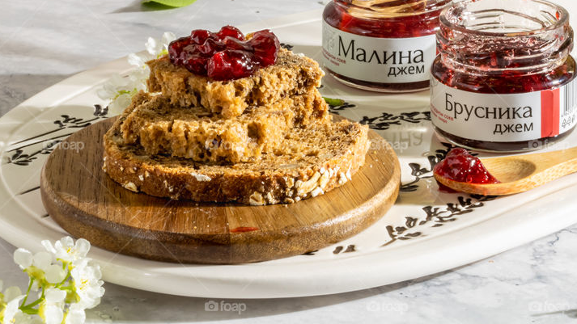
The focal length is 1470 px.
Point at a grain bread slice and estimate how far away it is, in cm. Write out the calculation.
Location: (247, 179)
Opposite edges: (111, 177), (363, 157)
Apparent span = √((363 - 111)² + (177 - 157)²) = 253 px
Real span ≈ 7.0 cm
Distance = focal length × real span / apparent span = 1470 × 7.0 / 253 = 40.7 cm
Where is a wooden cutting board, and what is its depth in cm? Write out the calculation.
Location: (208, 221)
Opposite edges: (43, 202), (383, 214)
Apparent span = √((383 - 43)² + (214 - 202)²) = 340 px
Real span ≈ 9.2 cm
Distance = focal length × real span / apparent span = 1470 × 9.2 / 340 = 39.8 cm
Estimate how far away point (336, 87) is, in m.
0.496
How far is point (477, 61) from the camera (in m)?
0.437
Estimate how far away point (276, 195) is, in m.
0.405
